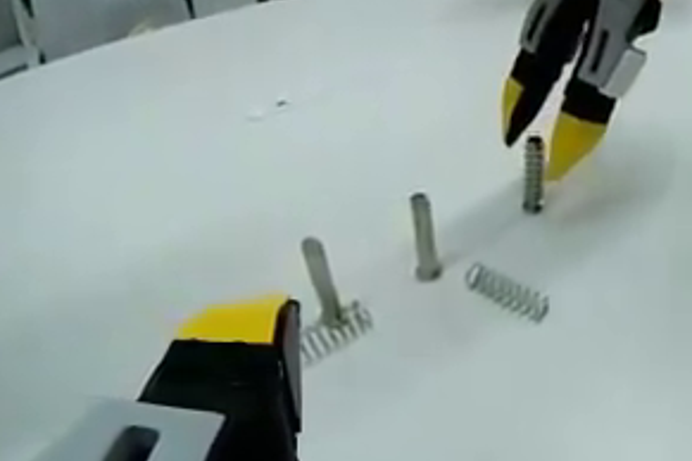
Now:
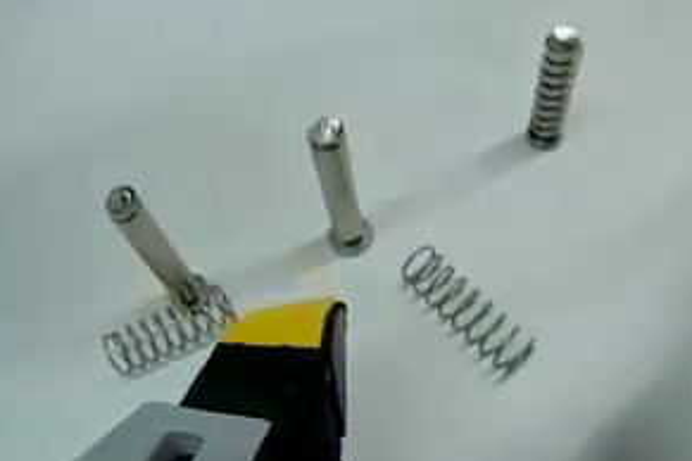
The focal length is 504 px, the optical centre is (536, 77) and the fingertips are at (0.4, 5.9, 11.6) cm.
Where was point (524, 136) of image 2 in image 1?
[521, 207]
